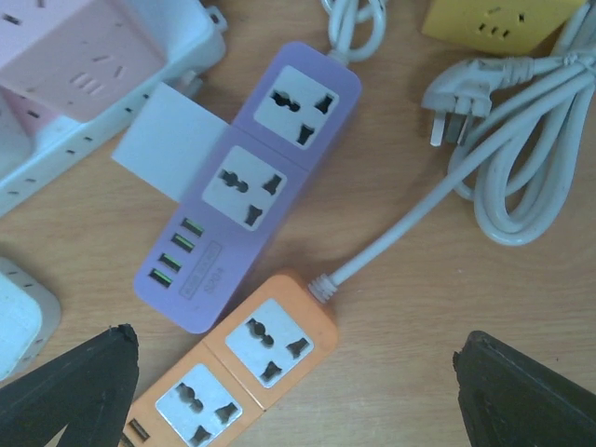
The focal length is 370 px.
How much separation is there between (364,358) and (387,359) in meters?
0.013

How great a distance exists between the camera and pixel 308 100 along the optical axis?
0.189m

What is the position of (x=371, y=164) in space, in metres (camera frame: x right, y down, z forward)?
(0.045, -0.033, 0.215)

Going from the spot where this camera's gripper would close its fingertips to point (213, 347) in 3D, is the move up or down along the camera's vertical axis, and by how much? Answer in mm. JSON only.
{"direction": "down", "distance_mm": 31}

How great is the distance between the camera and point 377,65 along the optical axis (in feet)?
0.713

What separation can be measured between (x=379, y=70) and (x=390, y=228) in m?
0.095

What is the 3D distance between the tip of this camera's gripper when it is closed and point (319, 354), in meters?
0.094

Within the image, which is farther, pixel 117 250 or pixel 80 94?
pixel 117 250

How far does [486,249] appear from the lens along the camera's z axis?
0.208 meters

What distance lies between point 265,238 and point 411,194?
0.294ft

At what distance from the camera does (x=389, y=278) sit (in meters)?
0.211

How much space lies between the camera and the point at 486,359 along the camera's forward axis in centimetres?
8.0

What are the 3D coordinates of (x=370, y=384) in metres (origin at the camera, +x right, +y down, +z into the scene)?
(0.043, 0.094, 0.210)

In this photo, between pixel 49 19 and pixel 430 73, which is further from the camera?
pixel 430 73

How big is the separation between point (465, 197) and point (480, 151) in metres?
0.029

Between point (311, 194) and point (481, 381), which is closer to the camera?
point (481, 381)

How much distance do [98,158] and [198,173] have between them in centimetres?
8.2

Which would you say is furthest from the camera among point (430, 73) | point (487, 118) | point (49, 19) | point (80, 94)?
point (430, 73)

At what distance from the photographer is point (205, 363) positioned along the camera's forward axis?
0.186m

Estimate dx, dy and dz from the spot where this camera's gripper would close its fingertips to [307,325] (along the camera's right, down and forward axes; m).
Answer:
(0.006, 0.019, 0.088)

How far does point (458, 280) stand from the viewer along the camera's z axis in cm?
20.9

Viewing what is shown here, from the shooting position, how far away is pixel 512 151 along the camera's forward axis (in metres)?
0.190

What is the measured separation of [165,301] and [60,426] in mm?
126

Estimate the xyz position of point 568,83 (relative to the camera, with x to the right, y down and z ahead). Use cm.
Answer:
(13.8, -7.0, 18.3)

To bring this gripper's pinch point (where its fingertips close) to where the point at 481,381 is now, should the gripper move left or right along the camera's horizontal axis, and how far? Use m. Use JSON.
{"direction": "right", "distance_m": 0.042}

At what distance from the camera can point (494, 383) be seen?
0.077 m

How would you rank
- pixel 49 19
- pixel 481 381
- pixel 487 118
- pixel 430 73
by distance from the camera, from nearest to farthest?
1. pixel 481 381
2. pixel 49 19
3. pixel 487 118
4. pixel 430 73
